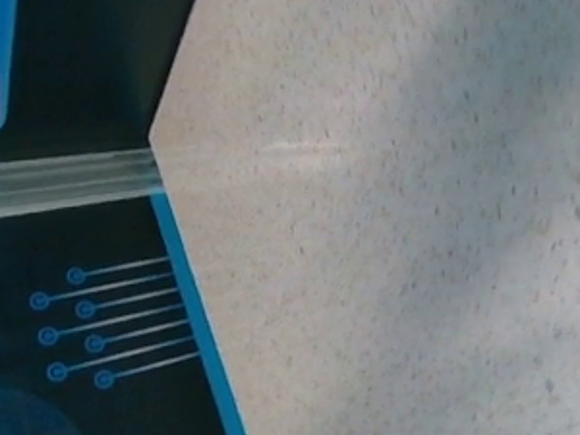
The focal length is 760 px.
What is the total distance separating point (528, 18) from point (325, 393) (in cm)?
31.7

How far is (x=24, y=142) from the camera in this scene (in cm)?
76.6

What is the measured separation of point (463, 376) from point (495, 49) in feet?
0.564

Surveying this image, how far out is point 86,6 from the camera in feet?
2.039

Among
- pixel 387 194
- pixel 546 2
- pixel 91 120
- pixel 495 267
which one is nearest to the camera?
pixel 546 2

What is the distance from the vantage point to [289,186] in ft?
1.777

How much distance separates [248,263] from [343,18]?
246 mm

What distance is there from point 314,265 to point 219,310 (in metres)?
0.199

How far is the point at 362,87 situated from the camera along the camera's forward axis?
1.440 ft

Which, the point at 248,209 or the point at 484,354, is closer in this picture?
the point at 484,354

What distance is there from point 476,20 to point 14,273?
0.577 meters

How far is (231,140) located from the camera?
2.037 feet

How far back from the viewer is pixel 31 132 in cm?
75.5

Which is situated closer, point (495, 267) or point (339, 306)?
point (495, 267)

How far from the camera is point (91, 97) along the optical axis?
73.2 centimetres

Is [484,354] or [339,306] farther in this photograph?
[339,306]

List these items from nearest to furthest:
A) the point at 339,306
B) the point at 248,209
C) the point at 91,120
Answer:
the point at 339,306
the point at 248,209
the point at 91,120

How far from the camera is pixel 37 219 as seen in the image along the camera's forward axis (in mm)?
810

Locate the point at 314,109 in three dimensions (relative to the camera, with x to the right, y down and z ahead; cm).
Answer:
(1.6, -7.1, 49.4)

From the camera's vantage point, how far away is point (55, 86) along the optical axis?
702mm

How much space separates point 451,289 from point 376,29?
14.9 centimetres

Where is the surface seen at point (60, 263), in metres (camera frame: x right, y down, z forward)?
(-0.229, 0.047, 0.797)

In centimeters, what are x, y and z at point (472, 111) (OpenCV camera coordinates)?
(8.8, -5.1, 35.7)
